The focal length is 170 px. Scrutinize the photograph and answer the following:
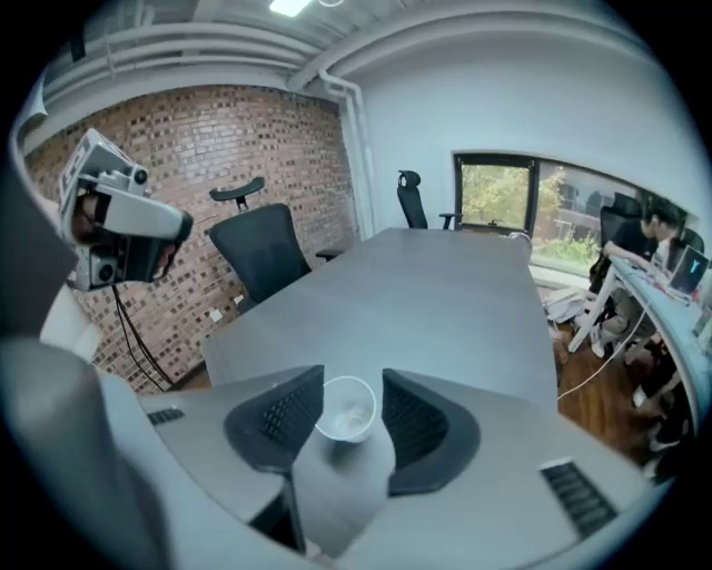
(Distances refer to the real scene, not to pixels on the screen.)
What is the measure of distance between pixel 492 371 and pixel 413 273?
0.384m

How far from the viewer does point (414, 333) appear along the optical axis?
34.1 cm

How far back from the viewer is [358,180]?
1.850m

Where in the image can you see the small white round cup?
(346, 411)

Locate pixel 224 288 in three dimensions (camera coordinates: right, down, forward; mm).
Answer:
(-1158, 57, 1260)

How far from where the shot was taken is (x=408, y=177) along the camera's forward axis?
1.248m

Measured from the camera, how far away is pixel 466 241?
73.5cm

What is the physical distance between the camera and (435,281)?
0.494 m

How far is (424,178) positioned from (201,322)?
261.2cm

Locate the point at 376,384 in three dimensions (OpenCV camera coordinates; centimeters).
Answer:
(3.7, 17.5, 25.9)

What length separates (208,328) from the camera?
1.185 m

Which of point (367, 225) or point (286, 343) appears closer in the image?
point (286, 343)

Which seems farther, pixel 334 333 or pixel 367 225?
pixel 367 225

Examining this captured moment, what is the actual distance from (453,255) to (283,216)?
3.253ft

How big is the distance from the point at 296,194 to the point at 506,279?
1.834 metres

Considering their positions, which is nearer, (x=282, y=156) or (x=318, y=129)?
(x=282, y=156)

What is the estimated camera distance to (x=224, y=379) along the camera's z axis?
0.965 feet

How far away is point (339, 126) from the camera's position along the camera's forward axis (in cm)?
171.1
